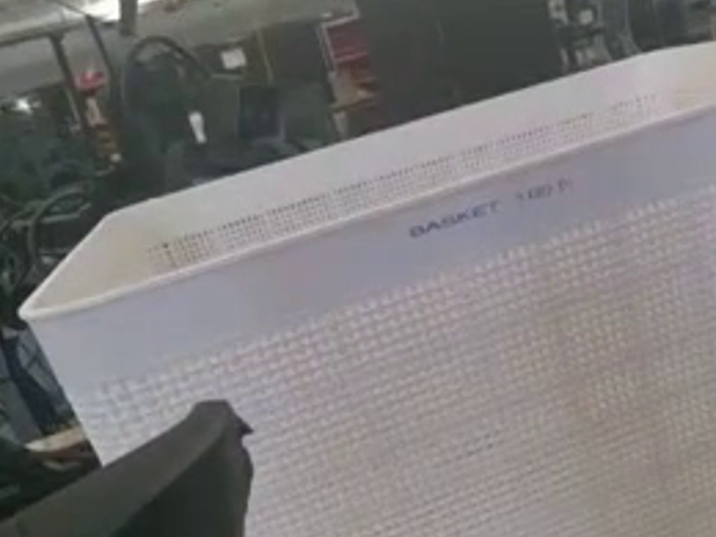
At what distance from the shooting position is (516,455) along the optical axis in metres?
0.293

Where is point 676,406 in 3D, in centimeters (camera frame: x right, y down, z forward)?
(11.2, 4.8, 30.0)

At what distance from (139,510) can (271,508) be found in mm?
214

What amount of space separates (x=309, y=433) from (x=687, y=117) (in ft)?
0.510

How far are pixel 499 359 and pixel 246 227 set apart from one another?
0.962 ft

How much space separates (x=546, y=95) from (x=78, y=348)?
1.308ft

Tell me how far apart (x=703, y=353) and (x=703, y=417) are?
0.024 meters

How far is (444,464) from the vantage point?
28.8cm

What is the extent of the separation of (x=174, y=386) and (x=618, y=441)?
0.490 ft

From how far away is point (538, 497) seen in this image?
298 mm

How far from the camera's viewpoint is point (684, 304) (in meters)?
0.291

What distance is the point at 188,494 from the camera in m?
0.084

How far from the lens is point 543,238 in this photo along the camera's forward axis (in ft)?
0.904

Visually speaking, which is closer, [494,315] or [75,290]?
[494,315]

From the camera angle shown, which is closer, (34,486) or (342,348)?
(342,348)

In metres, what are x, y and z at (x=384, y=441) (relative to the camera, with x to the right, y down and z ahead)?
(0.009, 0.055, 0.283)

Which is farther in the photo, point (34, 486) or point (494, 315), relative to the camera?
point (34, 486)

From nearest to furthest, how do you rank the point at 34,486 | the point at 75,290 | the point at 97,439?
the point at 97,439 → the point at 75,290 → the point at 34,486

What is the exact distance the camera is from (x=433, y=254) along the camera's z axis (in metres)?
0.270

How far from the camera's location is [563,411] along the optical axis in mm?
292

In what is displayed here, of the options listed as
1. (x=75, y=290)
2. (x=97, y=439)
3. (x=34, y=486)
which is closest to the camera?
(x=97, y=439)

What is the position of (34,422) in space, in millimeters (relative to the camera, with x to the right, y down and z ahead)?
(-693, 336, 1997)

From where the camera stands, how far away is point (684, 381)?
298 millimetres
